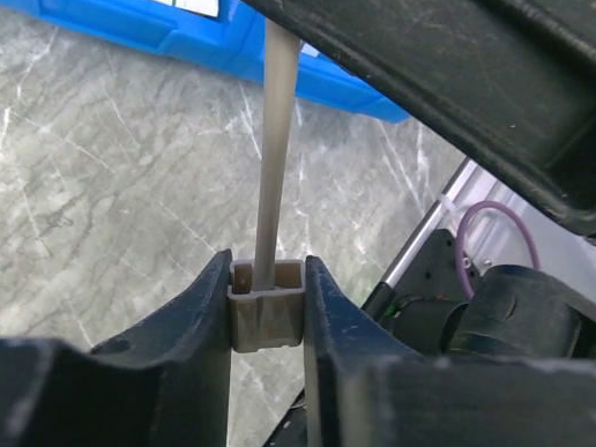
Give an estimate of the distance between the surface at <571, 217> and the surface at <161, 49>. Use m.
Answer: About 0.258 metres apart.
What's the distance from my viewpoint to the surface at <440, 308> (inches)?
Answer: Its depth is about 13.0 inches.
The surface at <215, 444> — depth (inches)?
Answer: Its depth is about 3.9 inches.
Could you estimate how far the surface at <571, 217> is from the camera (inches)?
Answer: That's 3.1 inches.
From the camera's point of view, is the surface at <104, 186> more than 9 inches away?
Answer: yes
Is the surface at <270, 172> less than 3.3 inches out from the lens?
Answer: no
